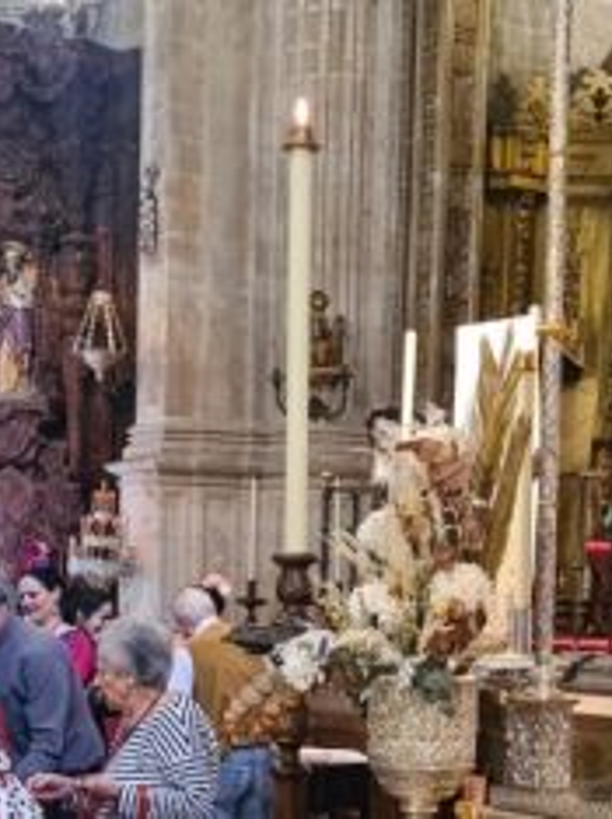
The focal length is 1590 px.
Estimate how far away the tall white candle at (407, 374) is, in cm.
402.5
